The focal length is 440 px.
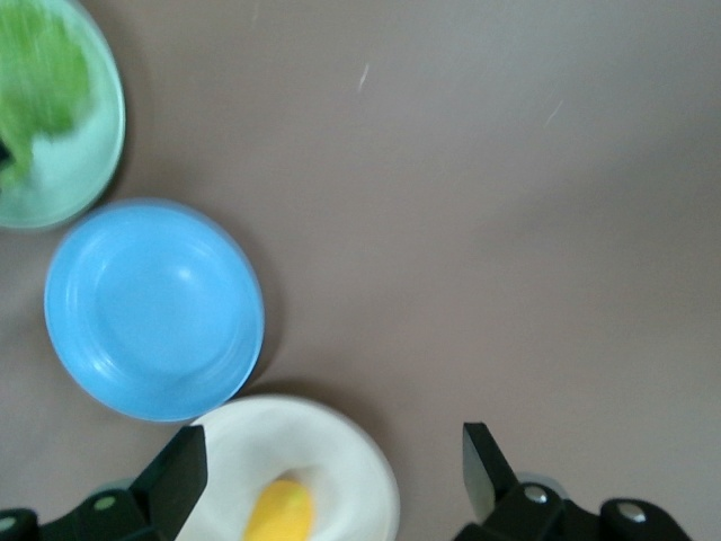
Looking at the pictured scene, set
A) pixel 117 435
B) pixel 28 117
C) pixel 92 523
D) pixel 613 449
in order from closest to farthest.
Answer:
pixel 92 523, pixel 28 117, pixel 613 449, pixel 117 435

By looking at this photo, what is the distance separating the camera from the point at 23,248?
1.307ft

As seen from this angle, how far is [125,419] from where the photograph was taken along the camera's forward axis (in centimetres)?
42.8

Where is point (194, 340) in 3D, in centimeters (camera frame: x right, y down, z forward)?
(-15.6, 6.3, 40.0)

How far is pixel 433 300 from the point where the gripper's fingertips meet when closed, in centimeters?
23.9

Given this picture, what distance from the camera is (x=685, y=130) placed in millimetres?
349

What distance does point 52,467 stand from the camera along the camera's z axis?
44.3 cm

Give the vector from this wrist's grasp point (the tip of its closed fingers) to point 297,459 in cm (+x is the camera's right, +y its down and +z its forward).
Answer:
(-5.2, 12.0, 25.4)

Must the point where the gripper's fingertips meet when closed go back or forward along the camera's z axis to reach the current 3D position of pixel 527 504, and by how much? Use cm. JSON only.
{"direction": "back", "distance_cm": 6.4}

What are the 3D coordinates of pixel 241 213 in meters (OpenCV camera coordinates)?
(-0.107, -0.052, 0.383)

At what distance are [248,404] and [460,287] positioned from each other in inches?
8.62

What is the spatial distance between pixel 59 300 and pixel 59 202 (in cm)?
8.4

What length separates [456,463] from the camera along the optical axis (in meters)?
0.419

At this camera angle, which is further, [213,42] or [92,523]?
[213,42]

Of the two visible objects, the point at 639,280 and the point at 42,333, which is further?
the point at 42,333

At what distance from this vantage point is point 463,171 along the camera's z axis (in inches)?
14.41

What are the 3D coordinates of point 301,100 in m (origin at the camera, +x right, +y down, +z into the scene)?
(-0.052, -0.143, 0.362)

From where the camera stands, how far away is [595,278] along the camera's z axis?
0.377 m

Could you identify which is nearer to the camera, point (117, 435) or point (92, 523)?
point (92, 523)

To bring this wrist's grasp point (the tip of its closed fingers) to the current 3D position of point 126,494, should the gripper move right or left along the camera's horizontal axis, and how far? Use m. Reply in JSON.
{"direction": "left", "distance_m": 0.048}

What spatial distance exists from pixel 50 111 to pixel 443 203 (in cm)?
33.0

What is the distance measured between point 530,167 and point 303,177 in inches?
7.51

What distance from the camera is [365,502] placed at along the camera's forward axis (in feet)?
1.345

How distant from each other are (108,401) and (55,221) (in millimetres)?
164

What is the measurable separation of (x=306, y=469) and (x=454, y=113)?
352 millimetres

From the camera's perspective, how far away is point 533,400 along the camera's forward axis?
40.2cm

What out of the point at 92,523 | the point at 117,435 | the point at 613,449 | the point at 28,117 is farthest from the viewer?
the point at 117,435
